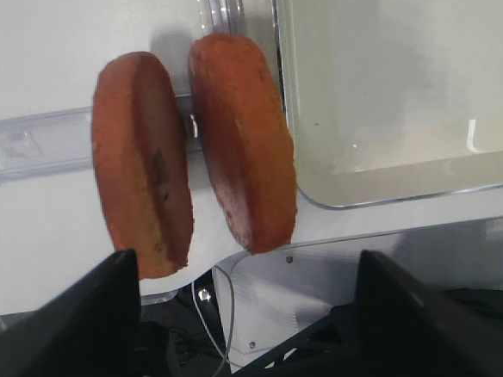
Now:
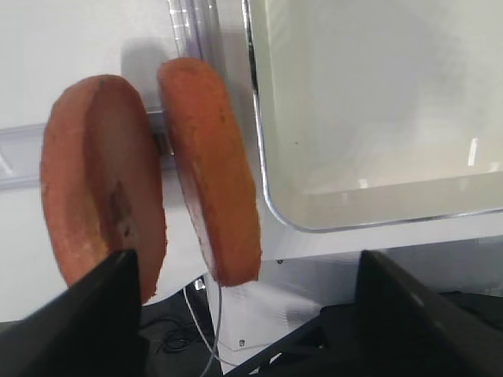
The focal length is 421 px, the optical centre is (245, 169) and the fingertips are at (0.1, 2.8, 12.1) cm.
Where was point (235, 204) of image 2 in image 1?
[274, 159]
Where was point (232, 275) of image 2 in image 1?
[268, 236]
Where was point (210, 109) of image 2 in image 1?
[249, 71]
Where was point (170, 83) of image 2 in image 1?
[209, 52]
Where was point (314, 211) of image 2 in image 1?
[333, 189]
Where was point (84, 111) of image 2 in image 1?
[131, 77]
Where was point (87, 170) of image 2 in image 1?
[135, 131]
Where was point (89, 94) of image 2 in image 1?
[133, 63]
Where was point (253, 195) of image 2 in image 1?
[291, 151]
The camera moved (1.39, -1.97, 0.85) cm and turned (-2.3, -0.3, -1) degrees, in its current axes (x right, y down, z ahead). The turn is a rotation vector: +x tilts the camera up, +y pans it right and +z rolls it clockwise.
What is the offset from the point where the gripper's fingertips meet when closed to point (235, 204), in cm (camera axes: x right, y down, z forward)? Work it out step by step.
Same point in image 1: (274, 159)
Lens distortion: small
Corrected for the turn = (274, 159) rotated by (2.3, 0.3, 1) degrees = (277, 143)
Disparity in y = 143 - 204 = -61 px
Pixels from centre = 143 - 169 = -26 px
Depth = (focal length × move down - pixels from centre × move ahead) / disparity = (421 × (-1.97) - (-26) × 0.85) / (-61) = (-829.37 - (-22.1)) / (-61) = -807.27 / (-61) = 13.2 cm
Right of the camera = (x - centre x) × depth / focal length = (235 - 245) × 13.2 / 421 = -0.3 cm
Down from the camera = (y - centre y) × depth / focal length = (204 - 169) × 13.2 / 421 = 1.1 cm
From the fingertips = (right, down, depth) - fingertips = (-0.3, 1.1, 13.2) - (0.1, 2.8, 12.1) = (-0.4, -1.7, 1.1) cm
Between the fingers? no
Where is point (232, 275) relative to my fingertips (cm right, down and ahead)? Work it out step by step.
Same point in image 1: (268, 236)
Lens distortion: small
Corrected for the turn = (268, 236) rotated by (2.3, 0.3, 1) degrees = (269, 219)
Disparity in y = 219 - 275 = -56 px
Pixels from centre = 219 - 169 = 50 px
Depth = (focal length × move down - pixels from centre × move ahead) / disparity = (421 × (-1.97) - 50 × 0.85) / (-56) = (-829.37 - 42.5) / (-56) = -871.87 / (-56) = 15.6 cm
Right of the camera = (x - centre x) × depth / focal length = (232 - 245) × 15.6 / 421 = -0.5 cm
Down from the camera = (y - centre y) × depth / focal length = (275 - 169) × 15.6 / 421 = 3.9 cm
From the fingertips = (right, down, depth) - fingertips = (-0.5, 3.9, 15.6) - (0.1, 2.8, 12.1) = (-0.6, 1.1, 3.5) cm
Between the fingers? no
